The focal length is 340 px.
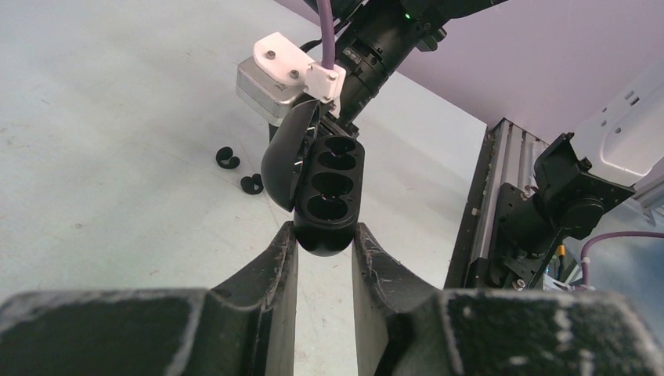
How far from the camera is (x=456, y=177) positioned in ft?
1.654

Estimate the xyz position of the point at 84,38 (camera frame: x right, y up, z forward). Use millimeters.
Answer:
(-325, 195, 433)

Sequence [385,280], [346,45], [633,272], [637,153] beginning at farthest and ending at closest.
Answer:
1. [633,272]
2. [637,153]
3. [346,45]
4. [385,280]

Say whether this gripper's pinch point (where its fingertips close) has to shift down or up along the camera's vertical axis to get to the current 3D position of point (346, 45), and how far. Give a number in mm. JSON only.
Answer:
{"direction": "up", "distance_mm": 136}

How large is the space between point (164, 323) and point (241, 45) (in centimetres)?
58.1

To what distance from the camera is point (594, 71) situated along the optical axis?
56.6 centimetres

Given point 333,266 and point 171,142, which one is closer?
point 333,266

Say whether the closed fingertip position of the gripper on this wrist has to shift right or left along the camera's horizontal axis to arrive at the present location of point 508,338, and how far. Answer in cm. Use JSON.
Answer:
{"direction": "right", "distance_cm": 1.9}

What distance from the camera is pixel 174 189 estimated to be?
0.338 metres

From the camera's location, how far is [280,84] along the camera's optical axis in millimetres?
205

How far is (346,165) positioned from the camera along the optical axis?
0.469ft

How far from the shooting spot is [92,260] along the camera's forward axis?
0.894 ft

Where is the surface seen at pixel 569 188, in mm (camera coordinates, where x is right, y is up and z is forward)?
(247, 0, 351)

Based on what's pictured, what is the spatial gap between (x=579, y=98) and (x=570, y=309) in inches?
28.51

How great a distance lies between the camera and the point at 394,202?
428 mm

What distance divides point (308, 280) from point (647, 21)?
2.054 feet

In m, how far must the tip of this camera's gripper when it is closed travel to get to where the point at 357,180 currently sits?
0.029

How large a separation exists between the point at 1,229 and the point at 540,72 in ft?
2.487

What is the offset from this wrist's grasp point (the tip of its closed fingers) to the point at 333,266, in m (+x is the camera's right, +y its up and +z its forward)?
(0.001, -0.061, 0.193)

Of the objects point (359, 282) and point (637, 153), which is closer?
point (359, 282)

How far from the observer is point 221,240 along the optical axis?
1.053ft

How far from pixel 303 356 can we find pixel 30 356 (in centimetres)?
28.0

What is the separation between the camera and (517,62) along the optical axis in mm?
606

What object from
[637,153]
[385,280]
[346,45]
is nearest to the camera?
[385,280]

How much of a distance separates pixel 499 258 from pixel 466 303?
429 millimetres

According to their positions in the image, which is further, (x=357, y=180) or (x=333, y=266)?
(x=333, y=266)

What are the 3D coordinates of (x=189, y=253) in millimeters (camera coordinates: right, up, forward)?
(-131, -58, 303)
